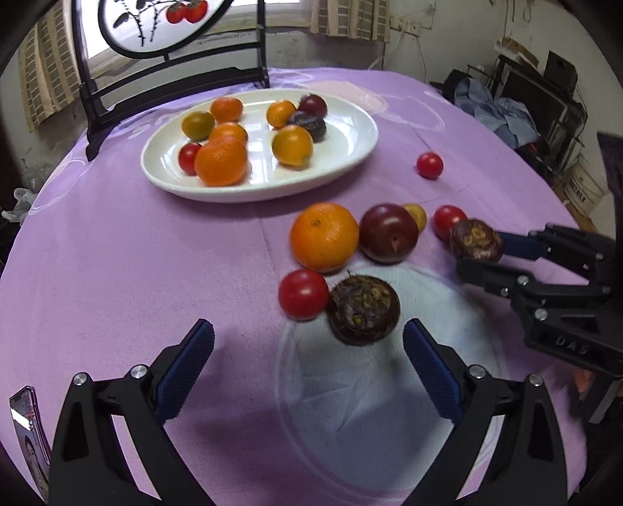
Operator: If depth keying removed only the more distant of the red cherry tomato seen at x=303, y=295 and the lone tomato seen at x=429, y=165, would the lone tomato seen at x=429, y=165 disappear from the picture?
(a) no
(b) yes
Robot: (b) yes
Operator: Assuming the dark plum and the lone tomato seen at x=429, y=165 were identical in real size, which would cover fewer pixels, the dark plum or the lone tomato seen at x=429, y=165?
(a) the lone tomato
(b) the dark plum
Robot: (a) the lone tomato
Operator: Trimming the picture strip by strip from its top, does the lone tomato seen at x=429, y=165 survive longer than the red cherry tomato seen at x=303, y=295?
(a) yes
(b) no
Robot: (b) no
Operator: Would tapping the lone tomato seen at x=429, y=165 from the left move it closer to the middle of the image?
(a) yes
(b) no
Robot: (b) no
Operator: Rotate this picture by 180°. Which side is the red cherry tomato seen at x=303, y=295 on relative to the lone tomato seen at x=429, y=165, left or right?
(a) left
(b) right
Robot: (b) right
